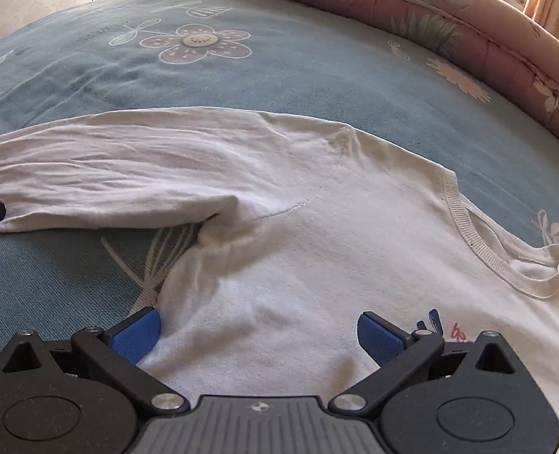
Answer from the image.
> How far is pixel column 320, row 297 located from pixel column 368, row 125, in centimetres? Number only.
19.4
> How far is pixel column 438, row 234 located from pixel column 155, row 325, in centimetres? Number only.
20.2
> How far is pixel column 252, row 345 located from pixel column 211, row 108, in centimetres? Number only.
19.8
> 20 cm: is pixel column 252, row 345 farther than that from the camera?
No
> i need the depth for pixel column 368, row 125
I need it in centimetres. Number only.
28.5
> What's the z-distance of pixel column 155, row 325 from the camera, in centimetres? Number only.
12.9
> How far from the camera would you say pixel column 473, row 262 is, in centimetres? Number only.
20.3
